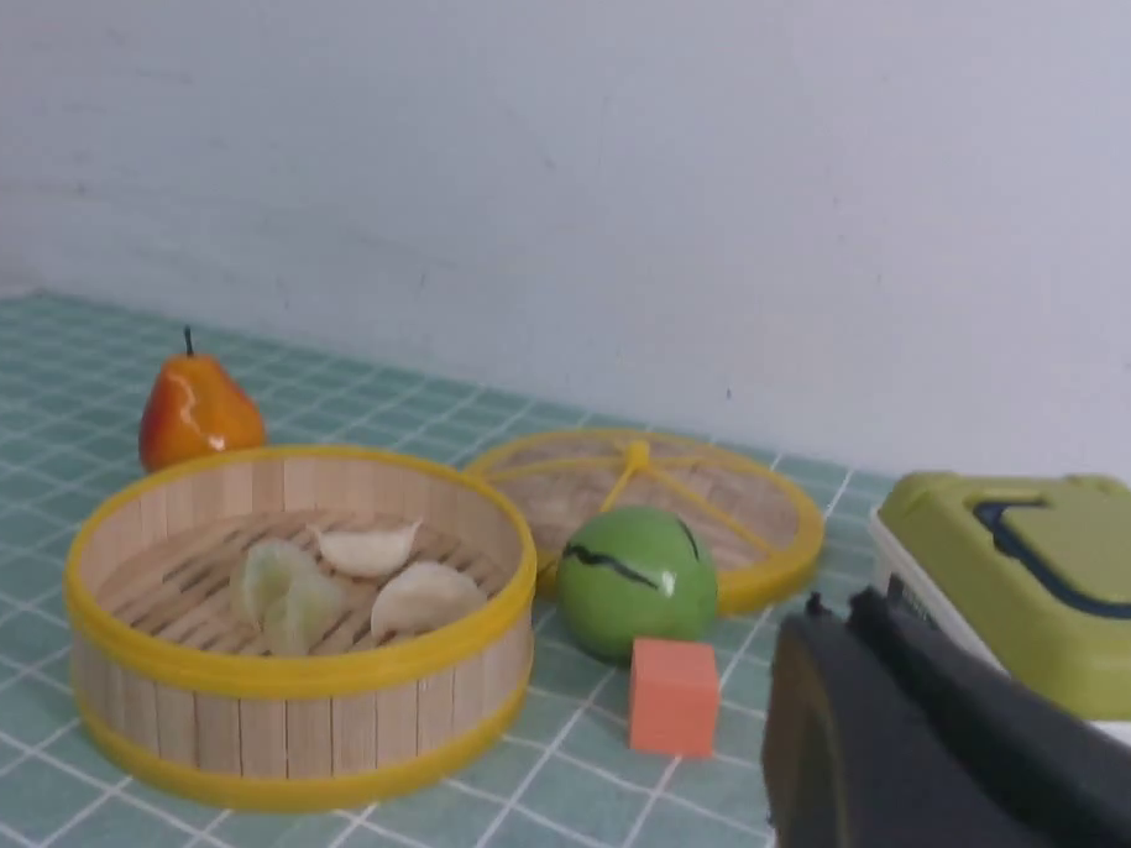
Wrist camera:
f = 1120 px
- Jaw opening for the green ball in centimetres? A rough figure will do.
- 8 cm
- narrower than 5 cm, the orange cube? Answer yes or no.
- yes
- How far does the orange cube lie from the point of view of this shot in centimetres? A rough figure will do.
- 50 cm
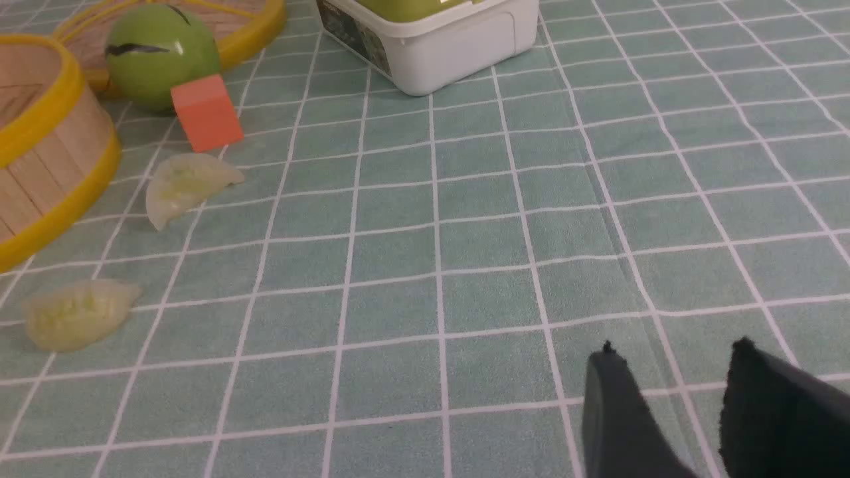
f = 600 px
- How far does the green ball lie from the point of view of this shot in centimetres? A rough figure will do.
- 42 cm
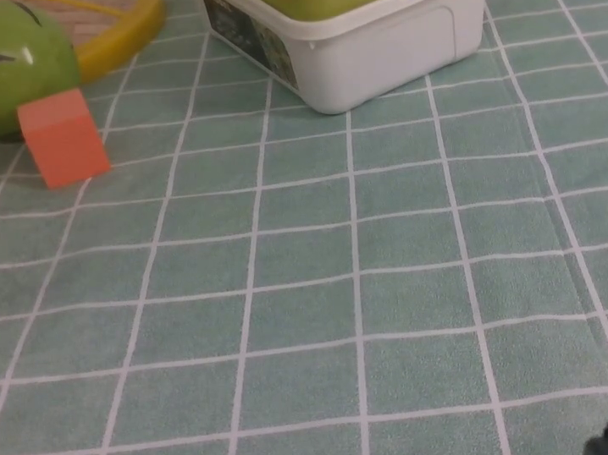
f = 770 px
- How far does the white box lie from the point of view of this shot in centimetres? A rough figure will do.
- 42 cm
